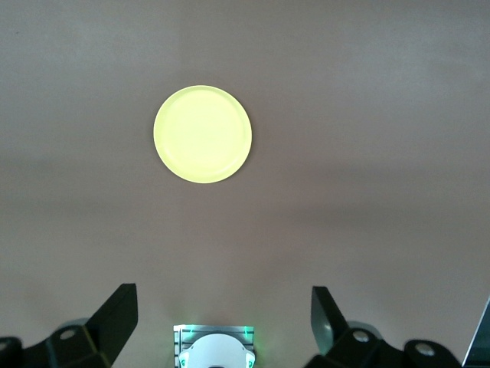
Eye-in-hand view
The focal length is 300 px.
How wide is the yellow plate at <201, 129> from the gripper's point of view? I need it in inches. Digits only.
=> 7.3
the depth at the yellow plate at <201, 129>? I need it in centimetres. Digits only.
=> 57.0
